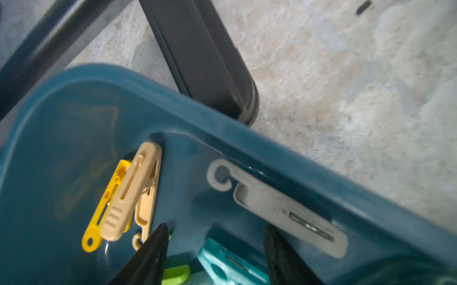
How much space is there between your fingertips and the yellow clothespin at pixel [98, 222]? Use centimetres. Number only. 8.0
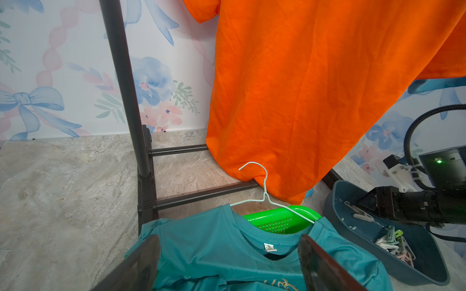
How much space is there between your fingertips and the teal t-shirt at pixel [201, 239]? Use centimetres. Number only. 17.5
